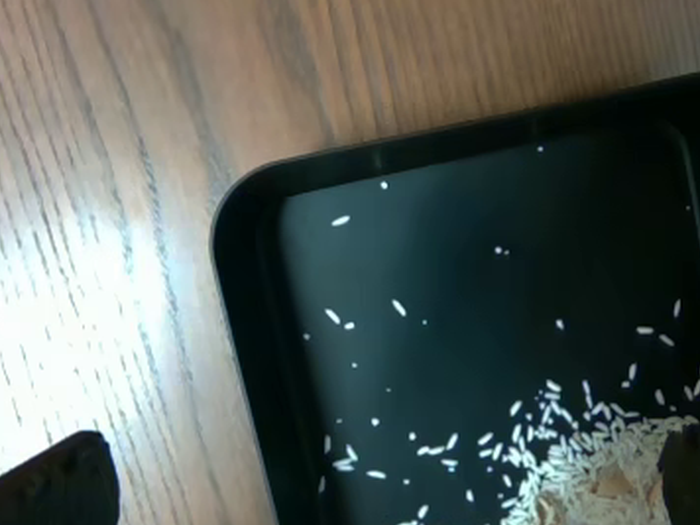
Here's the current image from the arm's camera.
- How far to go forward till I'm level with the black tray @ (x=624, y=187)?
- 15.8 centimetres
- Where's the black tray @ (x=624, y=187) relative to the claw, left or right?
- Right
